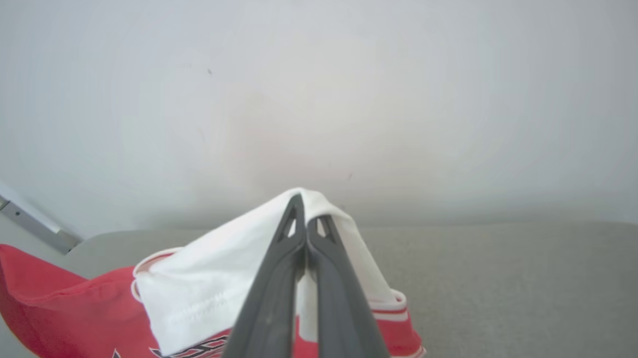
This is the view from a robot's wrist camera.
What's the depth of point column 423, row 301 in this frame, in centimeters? 32.0 centimeters.
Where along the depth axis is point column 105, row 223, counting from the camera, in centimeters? 82.7 centimeters.
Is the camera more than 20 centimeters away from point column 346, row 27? Yes.
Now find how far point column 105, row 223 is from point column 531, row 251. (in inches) 42.1 inches.
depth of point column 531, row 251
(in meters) 0.344 meters.
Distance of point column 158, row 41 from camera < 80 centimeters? Yes.
